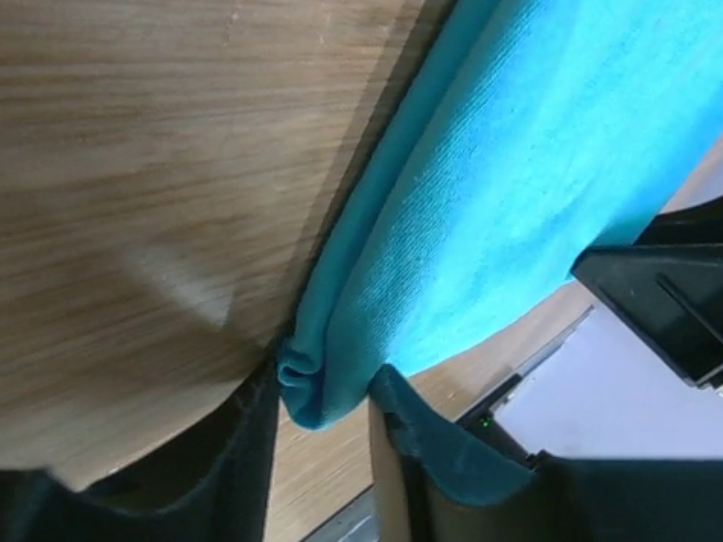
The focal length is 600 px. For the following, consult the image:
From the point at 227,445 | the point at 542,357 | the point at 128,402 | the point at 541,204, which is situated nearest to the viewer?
the point at 227,445

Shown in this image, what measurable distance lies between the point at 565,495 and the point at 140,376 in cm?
8.9

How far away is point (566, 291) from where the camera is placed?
49.8 cm

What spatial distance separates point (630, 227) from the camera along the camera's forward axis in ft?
0.865

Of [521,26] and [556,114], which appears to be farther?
[556,114]

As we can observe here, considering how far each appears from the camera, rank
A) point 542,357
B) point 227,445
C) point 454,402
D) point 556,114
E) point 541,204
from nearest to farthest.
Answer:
1. point 227,445
2. point 556,114
3. point 541,204
4. point 454,402
5. point 542,357

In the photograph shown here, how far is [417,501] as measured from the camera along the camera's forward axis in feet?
0.225

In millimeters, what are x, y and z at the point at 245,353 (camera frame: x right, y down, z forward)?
(-26, 19, 133)

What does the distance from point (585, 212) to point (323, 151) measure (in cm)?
13.7

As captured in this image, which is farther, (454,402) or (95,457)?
(454,402)

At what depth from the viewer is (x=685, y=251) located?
0.848 feet

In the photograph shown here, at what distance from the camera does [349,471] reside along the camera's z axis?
35.6cm

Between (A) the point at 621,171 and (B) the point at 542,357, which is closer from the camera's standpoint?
(A) the point at 621,171

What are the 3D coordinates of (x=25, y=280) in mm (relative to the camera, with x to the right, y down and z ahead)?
(-42, 1, 72)

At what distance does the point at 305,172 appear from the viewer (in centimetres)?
10.0

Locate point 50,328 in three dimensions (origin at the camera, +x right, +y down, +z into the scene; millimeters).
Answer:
(-44, 8, 81)

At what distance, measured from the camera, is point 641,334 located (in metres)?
0.275

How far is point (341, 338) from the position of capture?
0.128 meters

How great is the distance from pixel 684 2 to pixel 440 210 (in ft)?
0.260

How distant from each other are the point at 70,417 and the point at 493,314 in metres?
0.133

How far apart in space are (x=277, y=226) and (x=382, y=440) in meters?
0.042

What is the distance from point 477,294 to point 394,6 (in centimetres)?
9.7

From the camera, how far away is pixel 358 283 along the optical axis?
0.120 meters
